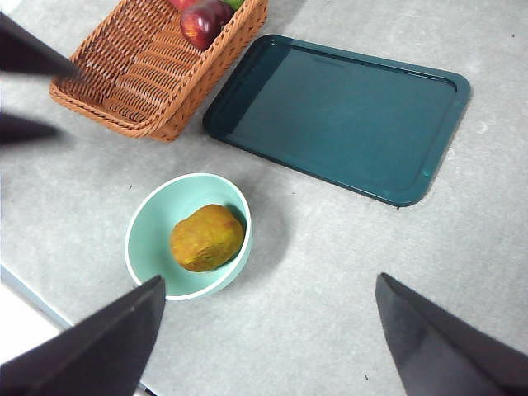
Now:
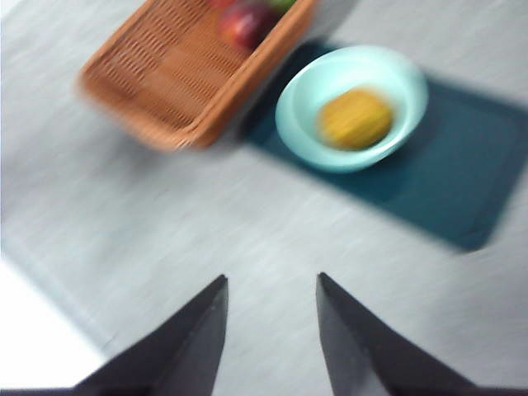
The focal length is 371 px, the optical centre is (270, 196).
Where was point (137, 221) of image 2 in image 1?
[113, 210]
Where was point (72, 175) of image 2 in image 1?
[52, 174]
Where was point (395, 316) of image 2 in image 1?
[348, 269]
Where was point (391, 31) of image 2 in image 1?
[338, 21]
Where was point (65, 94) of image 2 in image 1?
[44, 103]
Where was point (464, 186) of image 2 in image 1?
[405, 149]
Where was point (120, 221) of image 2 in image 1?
[98, 211]
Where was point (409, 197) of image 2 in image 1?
[358, 164]
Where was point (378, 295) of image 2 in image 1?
[333, 253]
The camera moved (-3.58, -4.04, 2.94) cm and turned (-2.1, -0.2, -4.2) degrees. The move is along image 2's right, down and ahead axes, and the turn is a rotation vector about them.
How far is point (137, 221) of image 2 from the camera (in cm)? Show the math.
Same point in image 1: (113, 210)
Lens distortion: small
Corrected for the turn = (113, 210) rotated by (2.1, 0.2, 4.2) degrees = (114, 185)
Parallax in y = 185 − 221 = -36 px
Pixels from centre = 185 − 196 = -11 px
Depth = (focal length × move down − pixels from centre × move ahead) ÷ parallax = (371 × (-4.04) − (-11) × 2.94) ÷ (-36) = (-1498.84 − (-32.34)) ÷ (-36) = -1466.5 ÷ (-36) = 40.7 cm
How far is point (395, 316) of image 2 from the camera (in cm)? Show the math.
Same point in image 1: (348, 269)
Lens distortion: small
Corrected for the turn = (348, 269) rotated by (2.1, 0.2, 4.2) degrees = (344, 261)
Parallax in y = 261 − 316 = -55 px
Pixels from centre = 261 − 196 = 65 px
Depth = (focal length × move down − pixels from centre × move ahead) ÷ parallax = (371 × (-4.04) − 65 × 2.94) ÷ (-55) = (-1498.84 − 191.1) ÷ (-55) = -1689.94 ÷ (-55) = 30.7 cm
